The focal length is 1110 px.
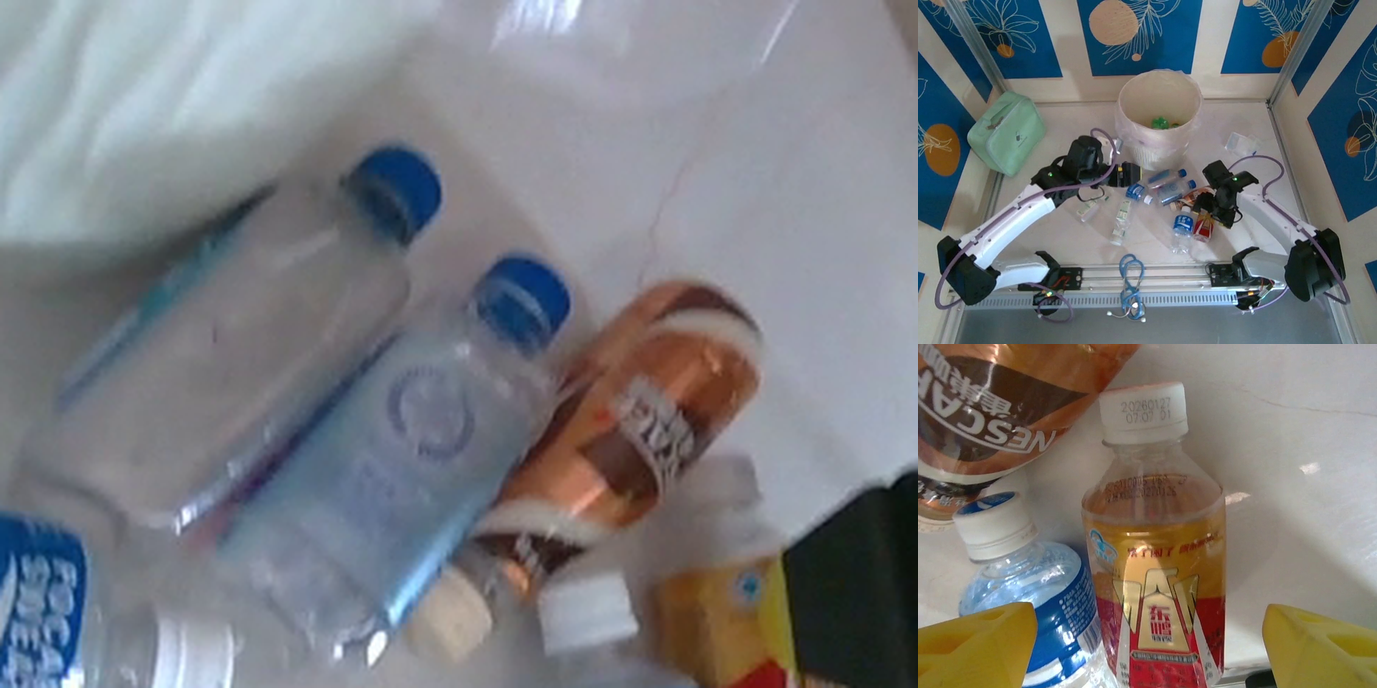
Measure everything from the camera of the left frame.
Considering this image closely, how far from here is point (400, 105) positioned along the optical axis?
0.425m

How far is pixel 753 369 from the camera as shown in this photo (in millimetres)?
394

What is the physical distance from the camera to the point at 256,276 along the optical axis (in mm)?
313

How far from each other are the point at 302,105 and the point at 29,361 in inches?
5.09

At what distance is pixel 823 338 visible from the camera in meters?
0.520

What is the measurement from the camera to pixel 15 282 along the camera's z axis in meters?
0.315

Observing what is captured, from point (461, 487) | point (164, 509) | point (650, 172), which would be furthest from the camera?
point (650, 172)

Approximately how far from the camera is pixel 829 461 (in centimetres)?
49.5

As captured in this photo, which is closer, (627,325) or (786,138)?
(627,325)

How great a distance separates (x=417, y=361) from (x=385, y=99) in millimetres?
136

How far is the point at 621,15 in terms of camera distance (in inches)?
6.63

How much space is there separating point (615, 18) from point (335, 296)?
0.170 metres

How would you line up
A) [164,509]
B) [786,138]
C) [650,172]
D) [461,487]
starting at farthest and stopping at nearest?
[786,138] → [650,172] → [461,487] → [164,509]

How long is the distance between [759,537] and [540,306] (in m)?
0.117

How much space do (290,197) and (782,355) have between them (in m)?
0.264

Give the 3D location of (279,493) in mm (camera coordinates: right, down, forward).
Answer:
(-47, 39, 293)

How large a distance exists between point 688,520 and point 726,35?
0.861 ft

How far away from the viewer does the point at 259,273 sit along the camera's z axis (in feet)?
1.028

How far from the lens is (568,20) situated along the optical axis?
169mm

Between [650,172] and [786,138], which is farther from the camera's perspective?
[786,138]

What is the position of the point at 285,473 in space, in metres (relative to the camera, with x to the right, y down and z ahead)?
(-0.046, 0.035, 0.297)

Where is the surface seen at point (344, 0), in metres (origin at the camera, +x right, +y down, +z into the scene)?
(-0.020, -0.059, 0.197)

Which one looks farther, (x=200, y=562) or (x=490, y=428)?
(x=490, y=428)
